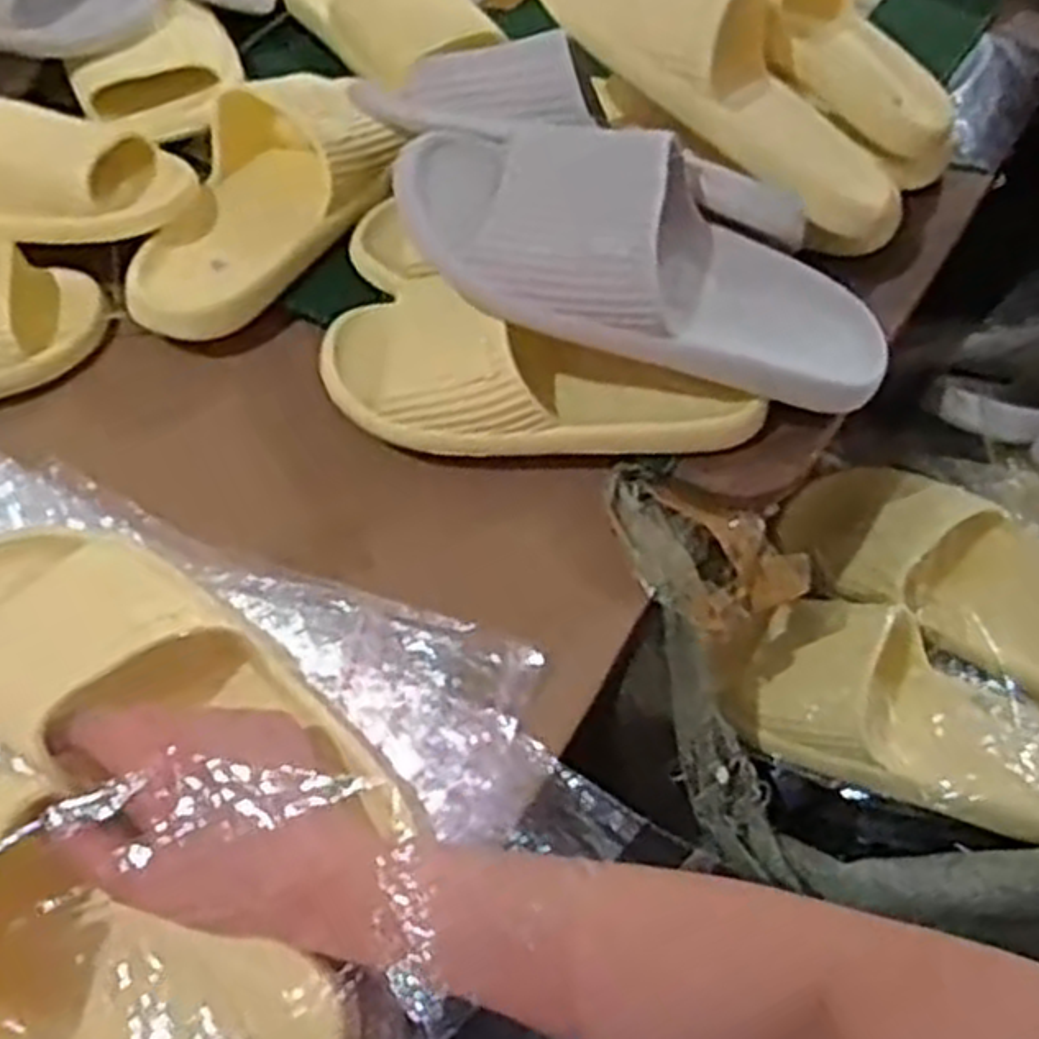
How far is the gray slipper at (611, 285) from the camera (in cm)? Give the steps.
Edge pixels: (394, 183), (880, 326)
Real size across the view ≈ 27.4 cm
Apparent size = √((880 − 394)² + (326 − 183)²) = 507 px
Focal length ≈ 1150 px
Depth = focal length × real size ÷ apparent size = 1150 × 27.4 ÷ 507 = 62.1 cm
